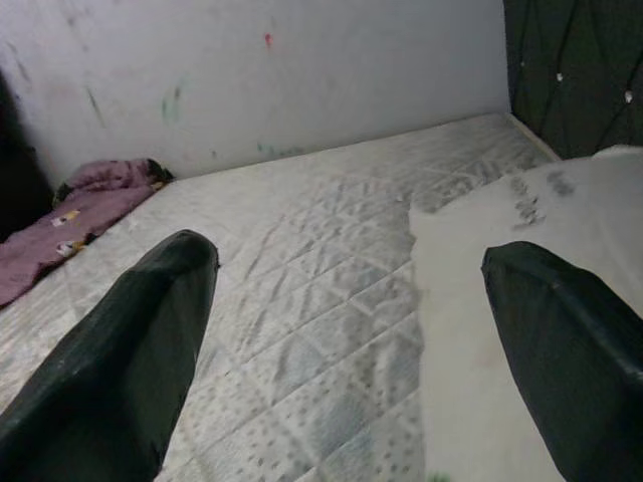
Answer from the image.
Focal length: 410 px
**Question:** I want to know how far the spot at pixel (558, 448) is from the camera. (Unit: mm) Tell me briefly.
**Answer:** Maybe 76 mm.

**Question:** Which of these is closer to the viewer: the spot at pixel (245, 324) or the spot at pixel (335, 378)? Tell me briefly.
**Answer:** The spot at pixel (335, 378) is nearer.

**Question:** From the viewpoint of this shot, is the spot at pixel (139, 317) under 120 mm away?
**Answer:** yes

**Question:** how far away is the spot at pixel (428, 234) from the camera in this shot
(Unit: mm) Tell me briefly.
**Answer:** Its depth is about 582 mm.

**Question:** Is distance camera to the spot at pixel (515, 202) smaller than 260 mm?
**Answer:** no

